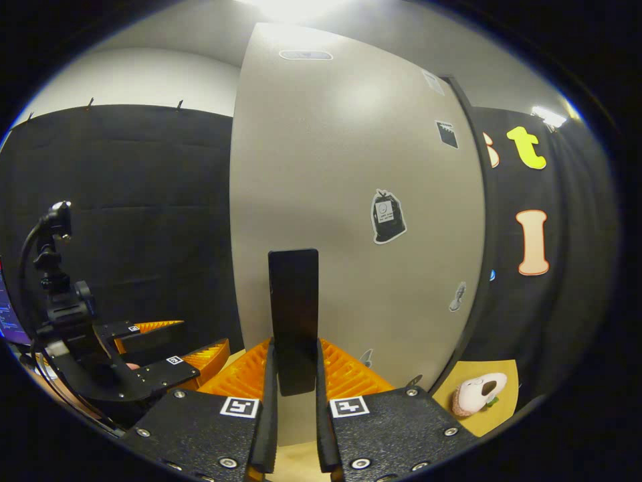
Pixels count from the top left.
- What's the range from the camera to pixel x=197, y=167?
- Estimated at 83.9cm.
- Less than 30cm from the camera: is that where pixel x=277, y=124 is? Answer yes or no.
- Yes.
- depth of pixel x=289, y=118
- It's about 15.6cm away.
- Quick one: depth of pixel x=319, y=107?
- About 16.3cm from the camera.
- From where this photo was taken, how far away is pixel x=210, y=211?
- 91.3cm from the camera.
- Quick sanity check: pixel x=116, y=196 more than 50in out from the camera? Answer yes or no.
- No.
